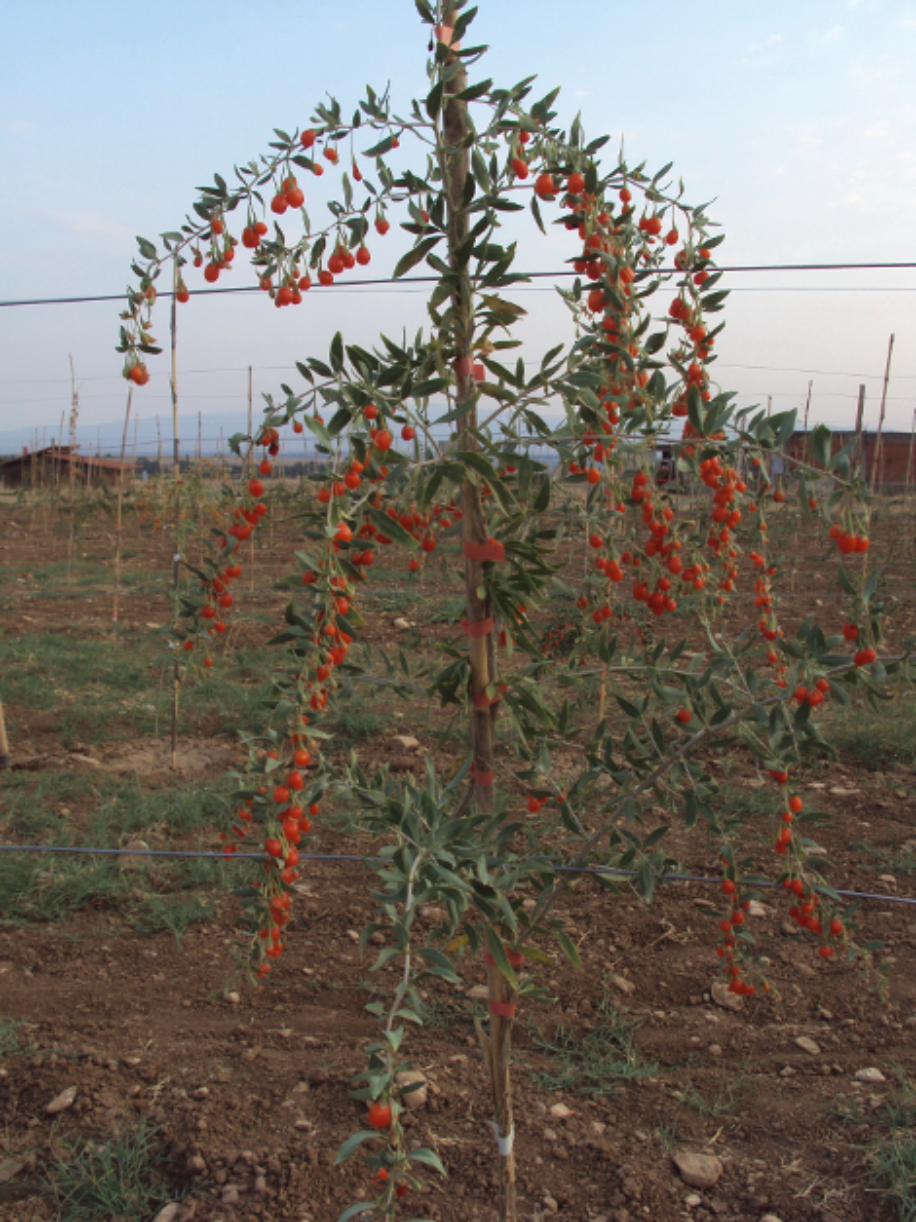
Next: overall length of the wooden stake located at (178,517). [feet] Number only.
4.1
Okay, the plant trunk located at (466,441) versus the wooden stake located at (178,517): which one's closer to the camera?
plant trunk
